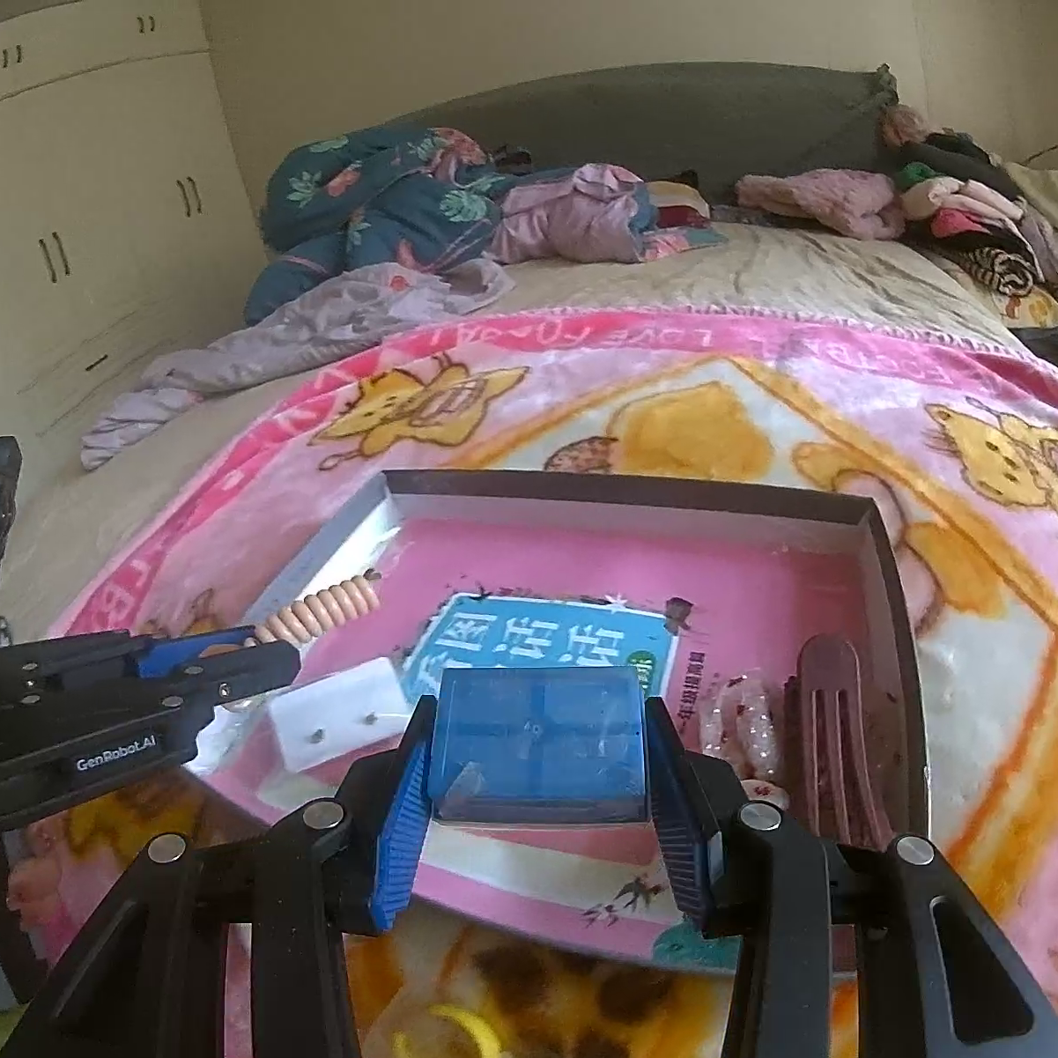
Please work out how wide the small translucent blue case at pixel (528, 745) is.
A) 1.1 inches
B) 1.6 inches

B

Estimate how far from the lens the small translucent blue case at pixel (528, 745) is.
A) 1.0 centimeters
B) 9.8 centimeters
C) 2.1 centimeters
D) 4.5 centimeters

B

